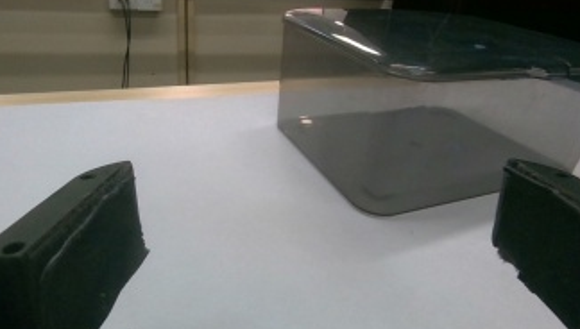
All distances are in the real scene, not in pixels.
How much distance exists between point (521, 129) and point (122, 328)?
27.4 centimetres

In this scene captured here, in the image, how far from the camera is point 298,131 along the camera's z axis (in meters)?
0.326

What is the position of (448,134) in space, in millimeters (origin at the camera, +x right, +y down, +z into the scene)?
(98, -18, 243)

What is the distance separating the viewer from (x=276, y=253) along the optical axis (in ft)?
0.725

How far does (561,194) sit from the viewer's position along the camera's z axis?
7.6 centimetres

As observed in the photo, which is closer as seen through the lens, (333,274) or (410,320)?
(410,320)

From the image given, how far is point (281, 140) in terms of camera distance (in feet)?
1.121

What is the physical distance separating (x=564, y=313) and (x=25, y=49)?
151.5 cm

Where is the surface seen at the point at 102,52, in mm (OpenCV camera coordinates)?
(-653, -390, 1319)

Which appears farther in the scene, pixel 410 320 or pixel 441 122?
pixel 441 122

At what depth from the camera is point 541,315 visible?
20.4 centimetres

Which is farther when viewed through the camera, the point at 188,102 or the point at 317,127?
the point at 188,102

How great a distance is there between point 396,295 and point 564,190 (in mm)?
142

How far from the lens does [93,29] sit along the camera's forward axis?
1273mm

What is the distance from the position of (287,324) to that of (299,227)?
0.229 ft

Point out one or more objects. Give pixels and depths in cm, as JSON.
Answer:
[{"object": "box", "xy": [435, 106], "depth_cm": 22.4}]

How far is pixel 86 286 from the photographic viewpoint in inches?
2.74

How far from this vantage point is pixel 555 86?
26.4cm
